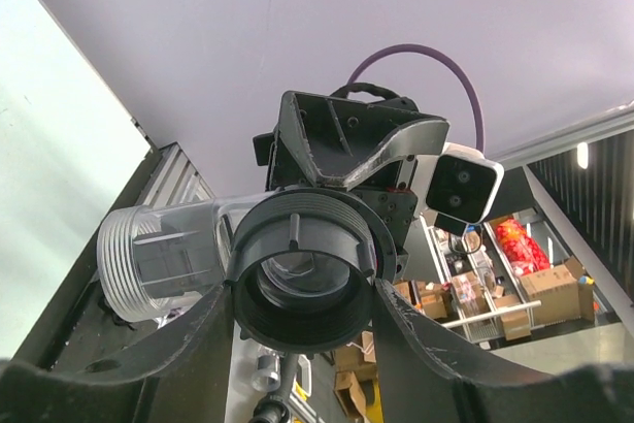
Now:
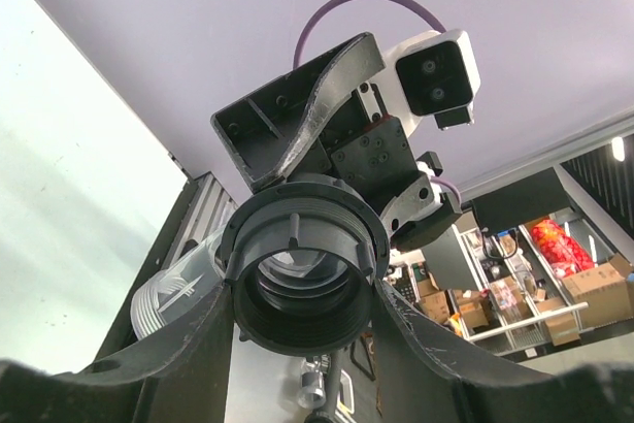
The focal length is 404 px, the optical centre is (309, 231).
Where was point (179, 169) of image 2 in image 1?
[143, 137]
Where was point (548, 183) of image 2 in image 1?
[515, 182]
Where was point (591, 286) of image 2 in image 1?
[545, 285]
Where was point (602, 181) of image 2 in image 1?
[565, 185]
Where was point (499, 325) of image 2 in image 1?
[457, 318]
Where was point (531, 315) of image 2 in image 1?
[488, 310]
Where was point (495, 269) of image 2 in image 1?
[458, 264]
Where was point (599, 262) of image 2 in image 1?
[555, 263]
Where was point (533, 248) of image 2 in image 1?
[496, 246]
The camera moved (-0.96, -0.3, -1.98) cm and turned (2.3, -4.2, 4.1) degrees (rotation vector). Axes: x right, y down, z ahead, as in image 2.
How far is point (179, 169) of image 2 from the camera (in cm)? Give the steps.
Match in image 1: (143, 137)
Lens distortion: small
Corrected for the turn = (143, 137) rotated by (-2.3, 4.2, -4.1) degrees = (172, 167)
Parallax in x = 172 - 179 = -7 px, too small to triangulate
Depth ≈ 78.4 cm
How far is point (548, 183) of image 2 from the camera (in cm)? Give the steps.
Match in image 1: (515, 182)
Lens distortion: small
Corrected for the turn = (515, 182) rotated by (-2.3, 4.2, -4.1) degrees = (549, 181)
Parallax in y = 181 - 183 = -2 px, too small to triangulate
Depth ≈ 92.3 cm
